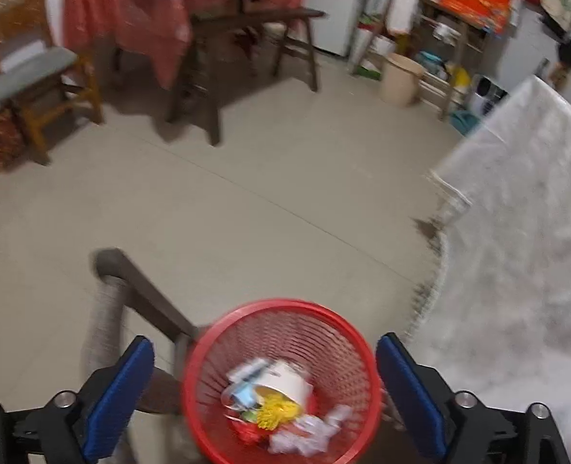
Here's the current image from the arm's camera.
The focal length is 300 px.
(1) What's the difference between how far pixel (330, 159) is and how far pixel (504, 210) is from the camera?
Solution: by 78 centimeters
(2) If you measured straight from pixel (432, 81) to pixel (409, 152) with a ruler, what would you get?
Solution: The distance is about 81 centimeters.
(3) Which of these two is further from the camera: pixel (384, 177), pixel (432, 81)?
Solution: Looks like pixel (432, 81).
(4) Does pixel (189, 146) fall at a range of less than 200 centimeters from the camera?
Solution: Yep.
(5) Which object lies further away from the lens, pixel (477, 116) or pixel (409, 152)?
Solution: That's pixel (477, 116).
(6) Could you work out the distance between pixel (189, 146) and pixel (477, 116)?
Solution: The distance is about 197 centimeters.
(7) What's the straight distance from pixel (330, 159) over to pixel (504, 210)?
Solution: I get 84 centimeters.
